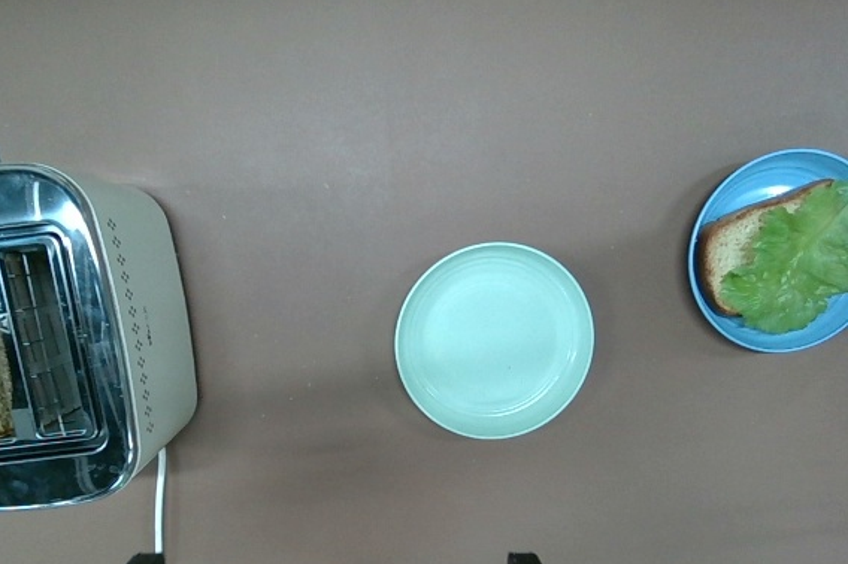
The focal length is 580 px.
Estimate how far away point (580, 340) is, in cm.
58.3
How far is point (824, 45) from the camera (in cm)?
55.4
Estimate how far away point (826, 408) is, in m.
0.616
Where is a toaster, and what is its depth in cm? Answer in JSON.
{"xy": [145, 324], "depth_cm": 46.3}
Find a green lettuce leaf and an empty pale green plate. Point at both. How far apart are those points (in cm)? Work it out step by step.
Green lettuce leaf: at (797, 257), depth ≈ 55.2 cm
Empty pale green plate: at (496, 340), depth ≈ 59.3 cm
Difference across the image ≈ 29.4 cm
Depth difference = 59.3 - 55.2 = 4.1 cm
Straight-line distance = √(difference across the image² + depth difference²) = √(29.4² + 4.1²) = 29.7 cm
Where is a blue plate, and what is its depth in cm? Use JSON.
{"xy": [772, 340], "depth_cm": 58.6}
